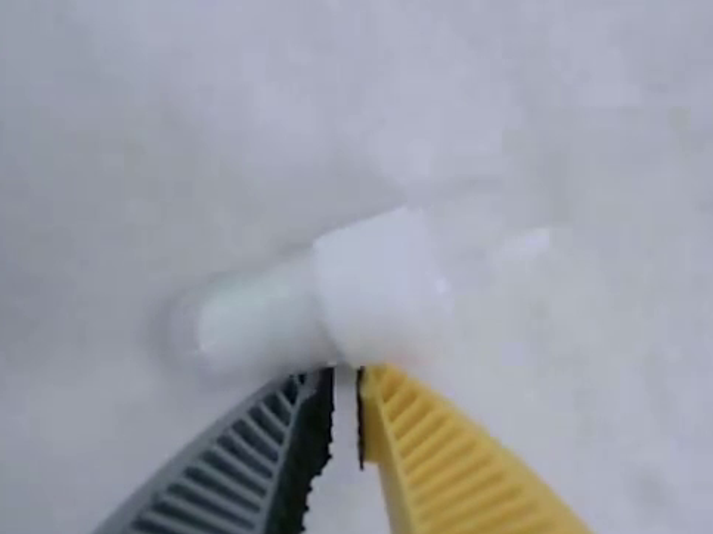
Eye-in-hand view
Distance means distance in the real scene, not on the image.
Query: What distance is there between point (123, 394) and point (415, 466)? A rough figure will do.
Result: 3 inches
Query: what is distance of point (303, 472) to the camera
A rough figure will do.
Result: 4 inches
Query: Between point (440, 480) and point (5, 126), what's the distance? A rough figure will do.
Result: 4 inches
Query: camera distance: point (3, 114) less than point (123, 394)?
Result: yes
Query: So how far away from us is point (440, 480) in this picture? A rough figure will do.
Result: 4 inches
